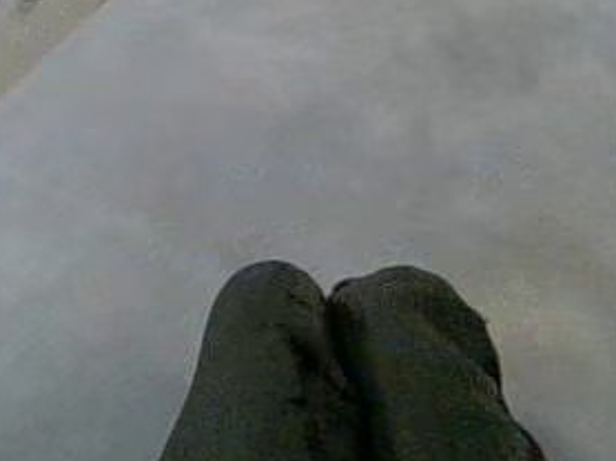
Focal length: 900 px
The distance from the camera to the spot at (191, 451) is 69 millimeters.
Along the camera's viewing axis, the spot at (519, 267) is 150 millimeters out.
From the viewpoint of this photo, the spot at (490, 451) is 67 millimeters away.
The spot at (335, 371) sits 76 millimeters from the camera.
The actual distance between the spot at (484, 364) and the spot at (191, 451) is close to 29 millimeters.
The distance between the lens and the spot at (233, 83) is 180 millimeters.
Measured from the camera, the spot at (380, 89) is 178 millimeters away.
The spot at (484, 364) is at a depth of 83 millimeters.
